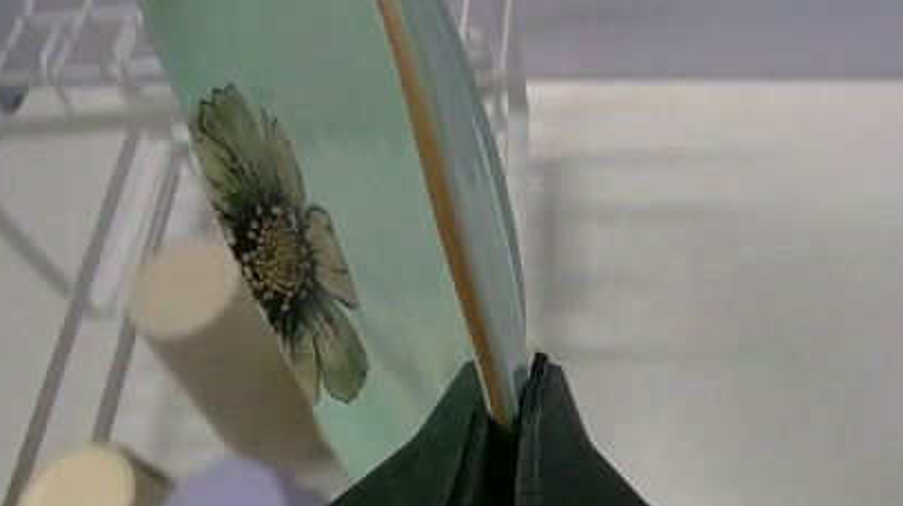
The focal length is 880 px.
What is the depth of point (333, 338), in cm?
23.4
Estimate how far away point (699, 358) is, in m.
0.57
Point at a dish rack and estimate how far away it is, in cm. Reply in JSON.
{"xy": [21, 49], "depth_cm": 77.1}
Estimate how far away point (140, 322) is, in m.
0.42
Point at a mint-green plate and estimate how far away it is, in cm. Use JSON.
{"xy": [300, 27], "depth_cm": 17.8}
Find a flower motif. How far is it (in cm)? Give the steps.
Location: (282, 236)
Opposite edges: (213, 93), (357, 393)
Size in the image = √((357 − 213)² + (393 − 93)²) = 333 px
Physical size ≈ 8.6 cm
Distance from the camera = focal length × physical size ÷ size in the image = 880 × 8.6 ÷ 333 = 22.7 cm
